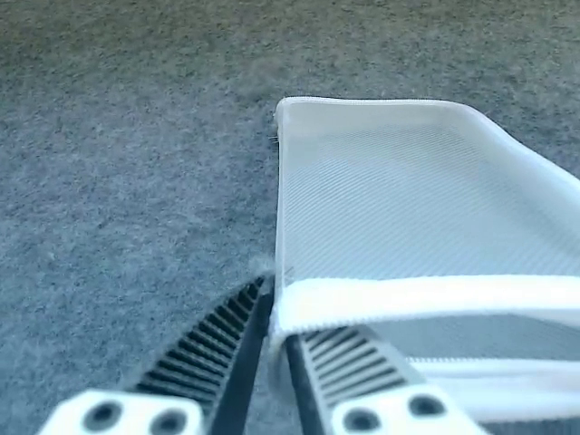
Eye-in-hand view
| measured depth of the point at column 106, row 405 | 0.074 m |
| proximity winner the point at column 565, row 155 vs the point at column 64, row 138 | the point at column 565, row 155 |
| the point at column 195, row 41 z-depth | 0.395 m |
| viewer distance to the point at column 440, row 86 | 0.321 m |
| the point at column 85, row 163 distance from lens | 0.311 m |
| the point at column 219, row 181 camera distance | 0.288 m |
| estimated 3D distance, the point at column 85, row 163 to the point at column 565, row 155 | 0.339 m |
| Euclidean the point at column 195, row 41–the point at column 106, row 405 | 0.383 m |
